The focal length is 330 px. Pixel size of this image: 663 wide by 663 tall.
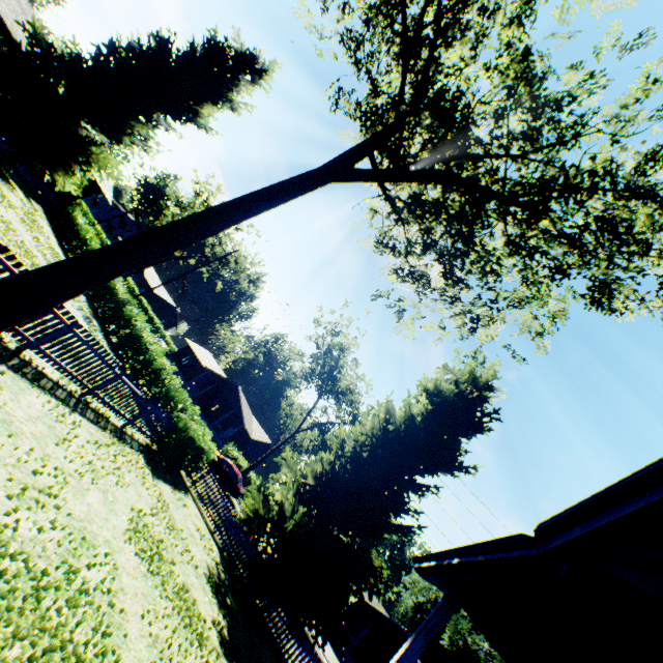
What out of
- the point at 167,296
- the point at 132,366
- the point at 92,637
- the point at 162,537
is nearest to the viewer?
the point at 92,637

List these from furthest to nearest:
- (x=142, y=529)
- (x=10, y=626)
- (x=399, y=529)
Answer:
(x=399, y=529) → (x=142, y=529) → (x=10, y=626)

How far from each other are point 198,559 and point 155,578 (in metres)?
4.03

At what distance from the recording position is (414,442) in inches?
602

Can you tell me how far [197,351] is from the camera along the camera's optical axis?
5456 centimetres

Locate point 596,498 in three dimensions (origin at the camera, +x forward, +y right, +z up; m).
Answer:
(2.10, 1.68, -1.06)

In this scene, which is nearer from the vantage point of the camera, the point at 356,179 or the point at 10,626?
the point at 10,626

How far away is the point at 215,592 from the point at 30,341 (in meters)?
9.31

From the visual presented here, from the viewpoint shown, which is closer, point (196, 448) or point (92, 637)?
point (92, 637)

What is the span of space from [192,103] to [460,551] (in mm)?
32576

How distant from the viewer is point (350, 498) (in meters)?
13.7

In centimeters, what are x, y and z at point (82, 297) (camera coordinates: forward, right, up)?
(1922, -1444, 195)

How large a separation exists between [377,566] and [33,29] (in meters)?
33.1

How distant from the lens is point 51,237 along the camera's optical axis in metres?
21.8

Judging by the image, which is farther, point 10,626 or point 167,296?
point 167,296

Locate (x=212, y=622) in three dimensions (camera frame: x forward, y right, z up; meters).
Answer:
(9.04, -3.23, -7.92)

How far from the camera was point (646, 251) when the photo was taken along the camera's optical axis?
7.15m

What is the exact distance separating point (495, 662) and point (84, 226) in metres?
63.9

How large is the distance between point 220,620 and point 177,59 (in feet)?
105

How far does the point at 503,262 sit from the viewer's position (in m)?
14.9

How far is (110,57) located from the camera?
66.9 feet

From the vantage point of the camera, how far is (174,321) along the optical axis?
242 ft

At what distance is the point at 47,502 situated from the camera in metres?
5.60
